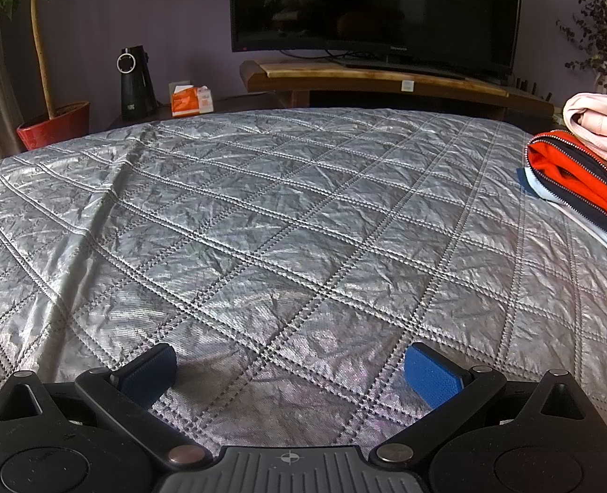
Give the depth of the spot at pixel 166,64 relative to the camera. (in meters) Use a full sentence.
The spot at pixel 166,64 appears at a camera distance of 1.143 m.

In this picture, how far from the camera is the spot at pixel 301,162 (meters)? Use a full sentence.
The spot at pixel 301,162 is at a depth of 0.342 m.

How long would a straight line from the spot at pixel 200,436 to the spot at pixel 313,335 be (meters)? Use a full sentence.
Measured in 3D, the distance from the spot at pixel 200,436 to the spot at pixel 313,335 is 0.073 m.

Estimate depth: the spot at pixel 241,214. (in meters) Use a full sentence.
The spot at pixel 241,214 lies at roughly 0.260 m from the camera.

